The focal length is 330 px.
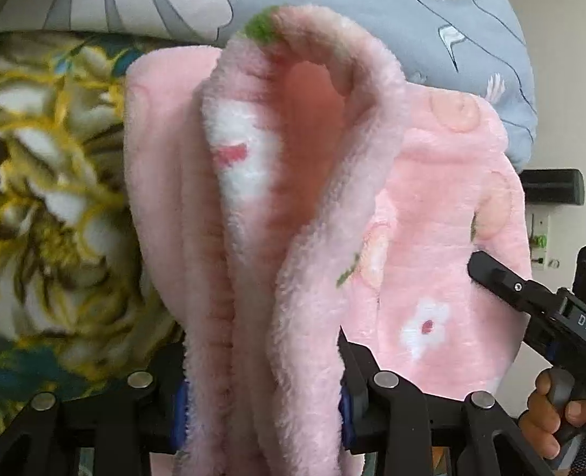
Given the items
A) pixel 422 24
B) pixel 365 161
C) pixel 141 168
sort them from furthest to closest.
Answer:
pixel 422 24 → pixel 141 168 → pixel 365 161

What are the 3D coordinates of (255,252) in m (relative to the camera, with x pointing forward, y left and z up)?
(0.078, 0.009, -0.003)

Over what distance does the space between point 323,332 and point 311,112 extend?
5.7 cm

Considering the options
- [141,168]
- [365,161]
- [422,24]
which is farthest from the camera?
[422,24]

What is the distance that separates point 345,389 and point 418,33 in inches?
10.22

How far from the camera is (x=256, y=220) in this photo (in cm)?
8.0

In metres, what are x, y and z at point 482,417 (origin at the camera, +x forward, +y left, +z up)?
(0.065, -0.049, -0.045)

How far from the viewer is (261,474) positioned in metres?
0.07

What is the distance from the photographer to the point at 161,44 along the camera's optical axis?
0.16 metres

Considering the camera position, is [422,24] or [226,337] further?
[422,24]

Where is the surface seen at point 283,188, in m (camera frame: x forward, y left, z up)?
(0.083, 0.002, 0.012)

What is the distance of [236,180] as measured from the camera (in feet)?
0.26

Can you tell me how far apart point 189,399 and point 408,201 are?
14.8cm

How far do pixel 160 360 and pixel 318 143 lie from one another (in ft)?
0.25

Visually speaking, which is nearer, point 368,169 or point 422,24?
point 368,169

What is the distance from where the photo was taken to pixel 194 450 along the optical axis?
71 millimetres

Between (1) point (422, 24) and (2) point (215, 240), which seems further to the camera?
(1) point (422, 24)

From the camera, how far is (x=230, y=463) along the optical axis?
74 mm

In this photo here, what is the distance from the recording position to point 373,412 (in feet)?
0.24

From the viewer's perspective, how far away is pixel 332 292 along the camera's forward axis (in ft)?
0.23

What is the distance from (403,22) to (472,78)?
0.338 feet

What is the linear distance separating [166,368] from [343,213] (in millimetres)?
62

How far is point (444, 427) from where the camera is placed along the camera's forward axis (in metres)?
0.07
